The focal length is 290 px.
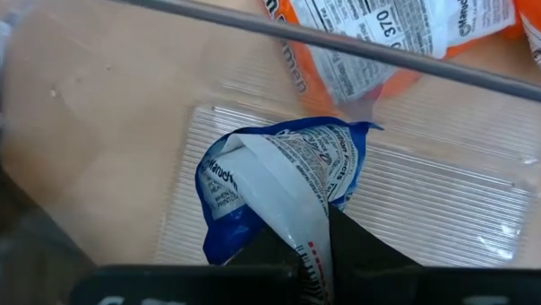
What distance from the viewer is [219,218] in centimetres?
9.2

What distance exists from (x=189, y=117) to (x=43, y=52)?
0.321 feet

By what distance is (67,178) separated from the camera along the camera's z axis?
7.26 inches

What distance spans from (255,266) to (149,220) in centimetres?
16.7

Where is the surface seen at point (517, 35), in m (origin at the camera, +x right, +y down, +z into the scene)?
(0.129, -0.061, 0.148)

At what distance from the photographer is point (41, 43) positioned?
6.98 inches

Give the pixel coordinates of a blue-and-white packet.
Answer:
(273, 182)

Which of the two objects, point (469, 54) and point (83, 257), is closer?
point (469, 54)

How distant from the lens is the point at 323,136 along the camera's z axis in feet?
0.354

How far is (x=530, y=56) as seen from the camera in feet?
0.530

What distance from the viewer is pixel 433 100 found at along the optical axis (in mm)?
167

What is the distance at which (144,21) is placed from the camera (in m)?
0.172

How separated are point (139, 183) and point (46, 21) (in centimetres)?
11.2

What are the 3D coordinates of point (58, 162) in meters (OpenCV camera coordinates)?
(-0.134, 0.006, 0.184)

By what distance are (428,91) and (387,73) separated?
3.5cm

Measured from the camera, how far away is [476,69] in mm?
160
